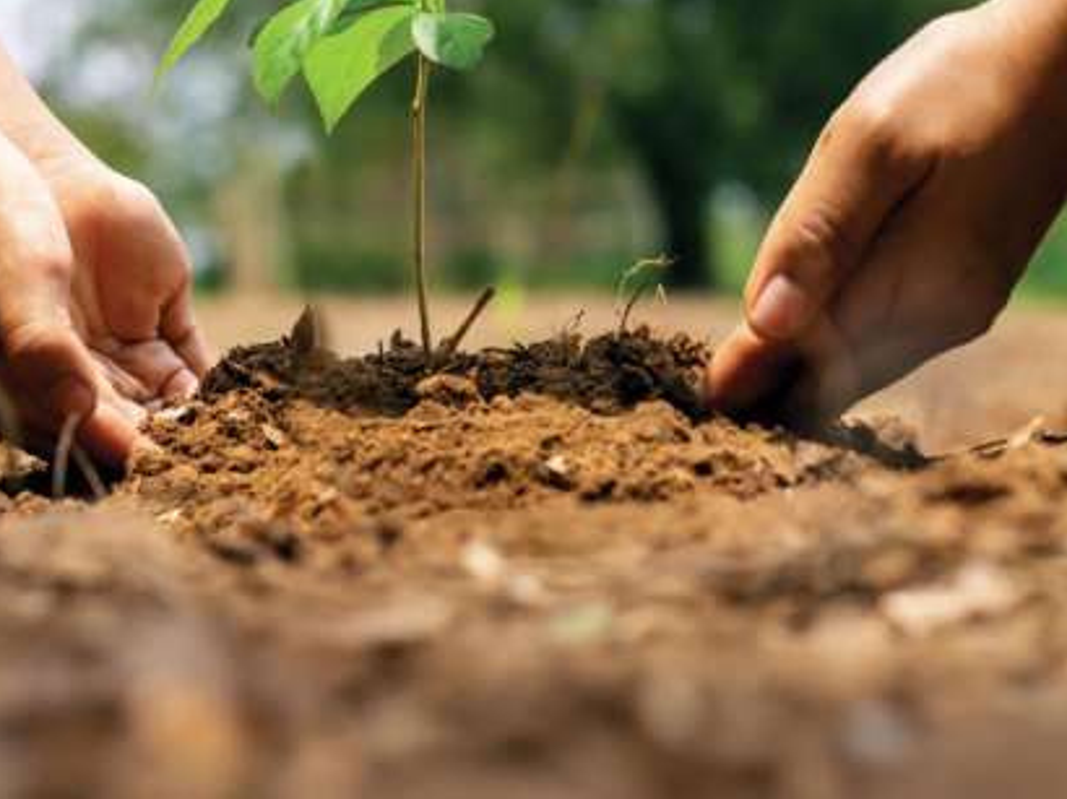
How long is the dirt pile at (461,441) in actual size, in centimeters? 27.1
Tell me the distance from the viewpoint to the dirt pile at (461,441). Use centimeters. 56.8
